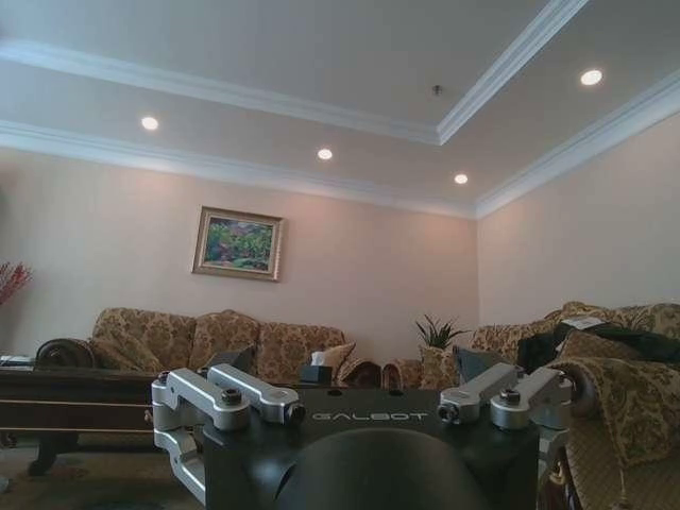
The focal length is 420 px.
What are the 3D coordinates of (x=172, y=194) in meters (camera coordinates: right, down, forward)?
(-1.507, -0.588, 3.856)

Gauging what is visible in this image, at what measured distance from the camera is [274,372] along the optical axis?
3.172 meters

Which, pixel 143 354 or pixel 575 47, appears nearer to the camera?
pixel 575 47

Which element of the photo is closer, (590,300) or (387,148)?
(590,300)

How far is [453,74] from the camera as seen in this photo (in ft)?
9.525

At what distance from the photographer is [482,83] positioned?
9.662 feet

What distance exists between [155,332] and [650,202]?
3.674 meters

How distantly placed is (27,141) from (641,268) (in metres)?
4.942

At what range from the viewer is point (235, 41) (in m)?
2.708

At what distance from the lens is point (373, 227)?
14.167 feet

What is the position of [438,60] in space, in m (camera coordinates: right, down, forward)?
(0.697, -1.333, 2.773)

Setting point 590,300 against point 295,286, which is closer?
point 590,300

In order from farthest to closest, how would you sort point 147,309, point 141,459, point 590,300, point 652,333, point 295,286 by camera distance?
point 295,286, point 147,309, point 590,300, point 141,459, point 652,333

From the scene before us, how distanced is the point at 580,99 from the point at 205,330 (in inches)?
130.56

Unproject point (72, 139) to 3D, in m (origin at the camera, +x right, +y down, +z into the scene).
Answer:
(-2.356, -1.067, 3.703)

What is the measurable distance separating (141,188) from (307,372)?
266.4cm

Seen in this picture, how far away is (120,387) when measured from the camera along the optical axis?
1.527m

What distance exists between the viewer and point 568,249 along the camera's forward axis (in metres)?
3.338

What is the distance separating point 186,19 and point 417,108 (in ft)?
5.809

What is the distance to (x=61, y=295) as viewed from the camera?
11.198ft

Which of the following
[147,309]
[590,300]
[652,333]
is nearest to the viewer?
[652,333]

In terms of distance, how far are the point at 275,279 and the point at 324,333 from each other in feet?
2.324

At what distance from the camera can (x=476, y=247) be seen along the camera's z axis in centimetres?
459.1
